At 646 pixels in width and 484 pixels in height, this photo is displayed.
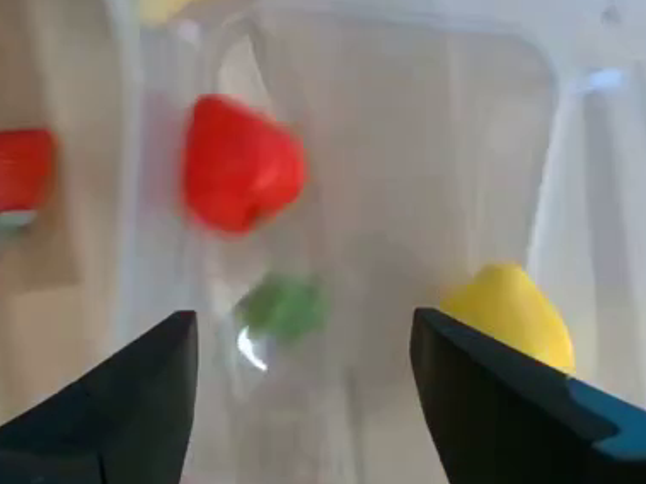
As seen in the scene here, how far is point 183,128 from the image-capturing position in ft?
0.607

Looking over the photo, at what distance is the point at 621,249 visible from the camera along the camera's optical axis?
0.206m

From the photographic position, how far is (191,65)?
0.596 ft

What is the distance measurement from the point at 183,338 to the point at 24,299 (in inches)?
5.36

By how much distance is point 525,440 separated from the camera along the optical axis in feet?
0.238

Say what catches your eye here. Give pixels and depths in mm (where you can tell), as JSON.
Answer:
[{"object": "clear tub", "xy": [420, 152]}, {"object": "yellow fruit", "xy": [505, 321], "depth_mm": 160}, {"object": "red strawberry", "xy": [241, 164], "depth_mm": 153}]

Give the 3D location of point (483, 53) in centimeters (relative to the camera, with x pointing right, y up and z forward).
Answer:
(5.2, 6.2, 19.0)

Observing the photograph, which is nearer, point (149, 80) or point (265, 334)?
point (149, 80)

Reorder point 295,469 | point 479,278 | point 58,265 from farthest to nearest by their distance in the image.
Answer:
1. point 295,469
2. point 58,265
3. point 479,278

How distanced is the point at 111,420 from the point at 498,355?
0.187ft

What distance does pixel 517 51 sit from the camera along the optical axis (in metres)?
0.191

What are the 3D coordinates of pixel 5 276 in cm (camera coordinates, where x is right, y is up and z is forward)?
(-11.6, -1.3, 19.0)

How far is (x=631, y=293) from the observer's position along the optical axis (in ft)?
0.688

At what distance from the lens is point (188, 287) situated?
195mm

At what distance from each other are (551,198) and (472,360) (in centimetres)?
13.2

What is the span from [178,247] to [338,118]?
0.234 feet

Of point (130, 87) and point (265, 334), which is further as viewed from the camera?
point (265, 334)

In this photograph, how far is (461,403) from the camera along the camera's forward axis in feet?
0.292
